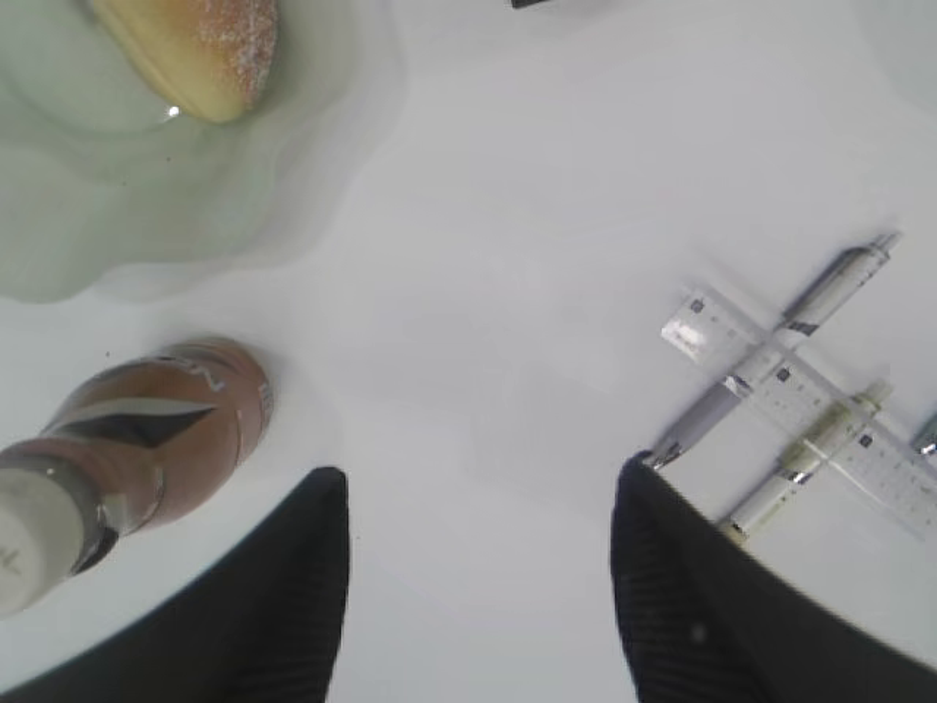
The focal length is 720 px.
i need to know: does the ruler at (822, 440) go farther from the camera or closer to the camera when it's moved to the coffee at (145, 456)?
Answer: closer
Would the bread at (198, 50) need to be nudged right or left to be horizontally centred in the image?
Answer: right
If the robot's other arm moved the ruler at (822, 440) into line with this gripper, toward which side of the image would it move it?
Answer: left
